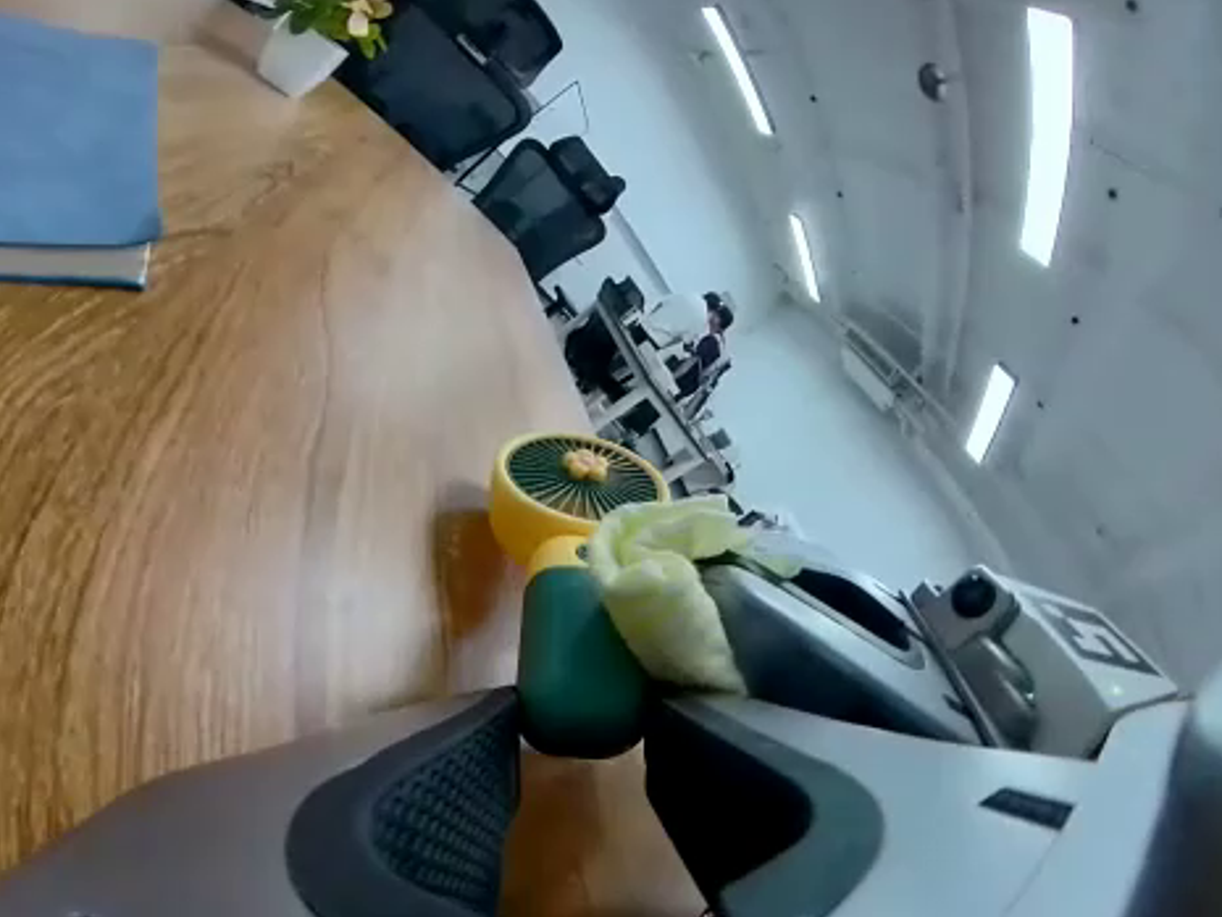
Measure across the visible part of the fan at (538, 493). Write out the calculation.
Actual size ≈ 5.7 cm
Endpoints: (489, 516), (628, 452)
Size in pixels = √((628 - 489)² + (516 - 452)²) = 153 px
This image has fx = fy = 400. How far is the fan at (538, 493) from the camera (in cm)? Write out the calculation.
Depth = focal length · actual size / size in pixels = 400 · 5.7 / 153 = 14.9 cm
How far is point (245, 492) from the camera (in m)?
0.094
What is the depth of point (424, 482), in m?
0.162
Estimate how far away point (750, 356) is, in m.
5.733
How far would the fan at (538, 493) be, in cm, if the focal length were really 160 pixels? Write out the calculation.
Depth = focal length · actual size / size in pixels = 160 · 5.7 / 153 = 6.0 cm
